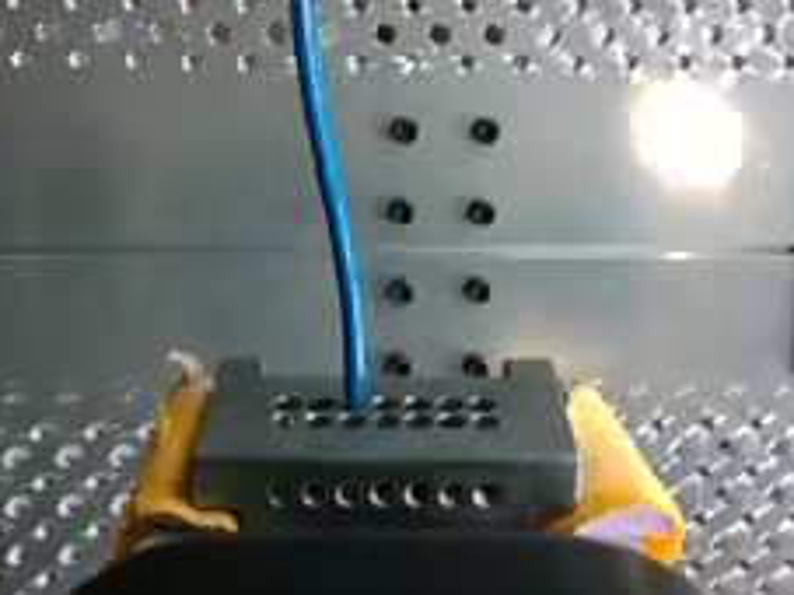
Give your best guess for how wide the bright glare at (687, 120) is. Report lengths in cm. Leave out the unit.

4.1

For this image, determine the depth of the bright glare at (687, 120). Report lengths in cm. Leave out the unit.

39.4

